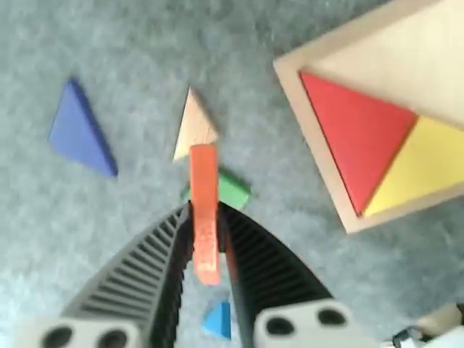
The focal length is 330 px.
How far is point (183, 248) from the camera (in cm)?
11.0
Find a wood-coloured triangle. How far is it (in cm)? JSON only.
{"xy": [194, 125], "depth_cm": 19.5}
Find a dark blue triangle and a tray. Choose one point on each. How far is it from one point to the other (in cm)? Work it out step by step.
Dark blue triangle: pixel (78, 133), depth ≈ 20.6 cm
Tray: pixel (312, 138), depth ≈ 19.4 cm
Gap in the image plane ≈ 14.3 cm
Depth gap = 20.6 - 19.4 = 1.2 cm
Distance = √(gap in the image plane² + depth gap²) = √(14.3² + 1.2²) = 14.4 cm
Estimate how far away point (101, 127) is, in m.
0.210
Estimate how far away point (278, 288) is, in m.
0.085
